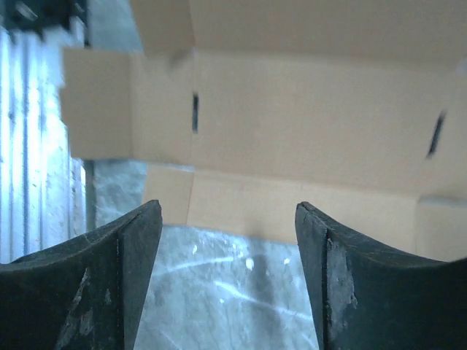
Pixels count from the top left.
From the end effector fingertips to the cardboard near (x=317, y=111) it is 5 inches.
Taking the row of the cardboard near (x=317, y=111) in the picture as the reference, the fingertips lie below it.
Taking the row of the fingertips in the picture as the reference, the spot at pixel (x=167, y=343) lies below it.
